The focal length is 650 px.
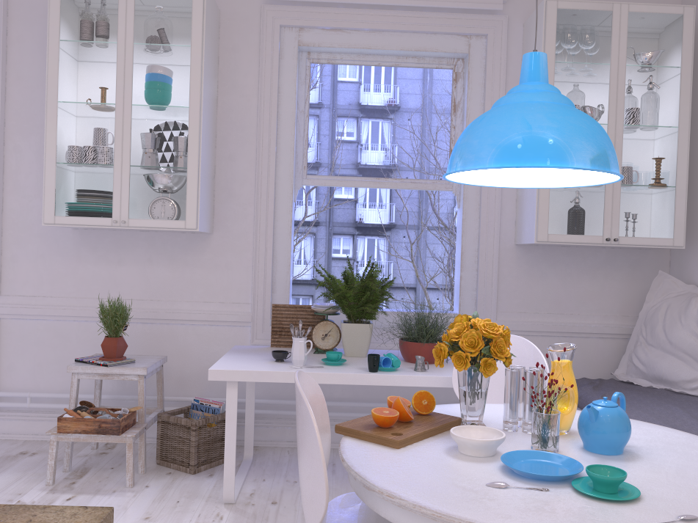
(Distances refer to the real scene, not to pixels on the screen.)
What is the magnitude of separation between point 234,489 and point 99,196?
1.67m

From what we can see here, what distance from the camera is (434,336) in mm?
3242

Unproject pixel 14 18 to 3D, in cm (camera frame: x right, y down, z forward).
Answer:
(-195, -141, 382)

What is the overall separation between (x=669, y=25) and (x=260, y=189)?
2.42 metres

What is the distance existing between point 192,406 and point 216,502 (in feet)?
2.50

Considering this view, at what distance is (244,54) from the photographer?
3.84 meters

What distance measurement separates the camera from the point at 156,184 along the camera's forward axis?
345 centimetres

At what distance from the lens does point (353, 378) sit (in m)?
2.86

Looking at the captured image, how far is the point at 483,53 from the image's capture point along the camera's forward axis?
12.8ft

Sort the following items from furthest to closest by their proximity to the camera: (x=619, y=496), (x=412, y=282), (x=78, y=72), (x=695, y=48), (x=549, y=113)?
(x=412, y=282) > (x=695, y=48) > (x=78, y=72) > (x=549, y=113) > (x=619, y=496)

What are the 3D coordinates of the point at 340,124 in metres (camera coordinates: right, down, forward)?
(-0.05, -0.84, 4.00)

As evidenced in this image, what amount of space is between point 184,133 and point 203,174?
0.77 ft

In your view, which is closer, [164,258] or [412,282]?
[164,258]

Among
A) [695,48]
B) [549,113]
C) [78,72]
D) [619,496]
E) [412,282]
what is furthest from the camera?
[412,282]

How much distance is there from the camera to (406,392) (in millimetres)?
3884

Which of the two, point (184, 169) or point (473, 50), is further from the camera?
point (473, 50)

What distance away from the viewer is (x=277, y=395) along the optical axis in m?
3.87

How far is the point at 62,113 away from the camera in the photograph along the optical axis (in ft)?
11.3

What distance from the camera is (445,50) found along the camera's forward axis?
389 cm

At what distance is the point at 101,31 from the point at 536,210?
98.0 inches

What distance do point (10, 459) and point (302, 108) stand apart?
254 cm

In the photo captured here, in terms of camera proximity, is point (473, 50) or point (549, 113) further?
point (473, 50)

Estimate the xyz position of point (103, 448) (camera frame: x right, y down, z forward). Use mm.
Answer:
(-1382, 1053, 3668)
